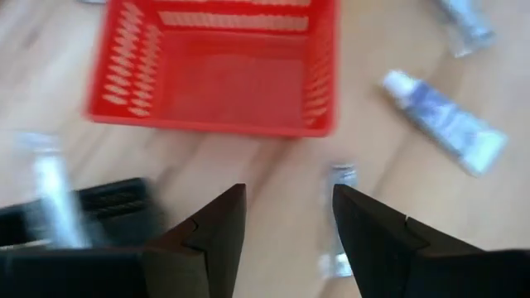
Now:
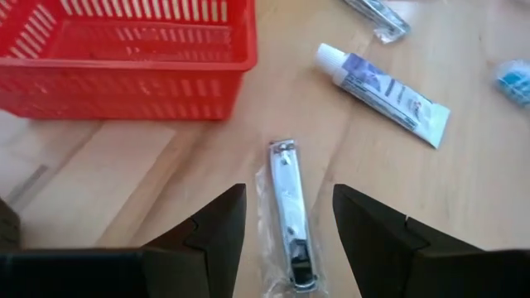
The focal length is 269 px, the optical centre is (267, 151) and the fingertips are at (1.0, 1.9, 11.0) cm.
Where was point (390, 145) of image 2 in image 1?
[435, 170]
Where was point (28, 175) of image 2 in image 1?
[160, 173]
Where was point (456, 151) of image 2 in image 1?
[498, 178]
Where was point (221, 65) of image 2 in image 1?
[302, 131]
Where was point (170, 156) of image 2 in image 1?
[255, 166]
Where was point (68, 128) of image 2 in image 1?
[181, 135]
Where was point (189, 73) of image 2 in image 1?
[275, 134]
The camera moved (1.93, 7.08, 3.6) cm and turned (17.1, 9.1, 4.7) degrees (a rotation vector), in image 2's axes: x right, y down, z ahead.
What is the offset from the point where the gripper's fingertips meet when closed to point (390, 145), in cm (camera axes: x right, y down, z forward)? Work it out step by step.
Same point in image 1: (435, 170)
Lens distortion: small
Without the rotation = (435, 170) rotated by (-17.1, -9.1, -4.7) degrees = (392, 238)
Shift in y = 238 − 145 = 93 px
Pixels from centre = 238 − 151 = 87 px
Depth = (focal length × move down − pixels from centre × move ahead) / shift = (269 × 7.08 − 87 × 3.6) / 93 = (1904.52 − 313.2) / 93 = 1591.32 / 93 = 17.1 cm
Right of the camera = (x − centre x) × depth / focal length = (390 − 267) × 17.1 / 269 = 7.8 cm
Down from the camera = (y − centre y) × depth / focal length = (145 − 151) × 17.1 / 269 = -0.4 cm
From the fingertips = (right, down, depth) − fingertips = (7.8, -0.4, 17.1) − (1.0, 1.9, 11.0) = (6.8, -2.3, 6.1) cm
Would the fingertips close on that exact spot? no
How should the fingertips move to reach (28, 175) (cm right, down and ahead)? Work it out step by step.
Same point in image 1: (160, 173)
Lens distortion: small
Without the rotation = (160, 173) rotated by (-17.1, -9.1, -4.7) degrees = (101, 277)
Shift in y = 277 − 175 = 102 px
Pixels from centre = 277 − 151 = 126 px
Depth = (focal length × move down − pixels from centre × move ahead) / shift = (269 × 7.08 − 126 × 3.6) / 102 = (1904.52 − 453.6) / 102 = 1450.92 / 102 = 14.2 cm
Right of the camera ≈ -12.8 cm
Down from the camera ≈ 1.3 cm
From the fingertips = (right, down, depth) − fingertips = (-12.8, 1.3, 14.2) − (1.0, 1.9, 11.0) = (-13.8, -0.6, 3.2) cm
Would the fingertips close on that exact spot? no
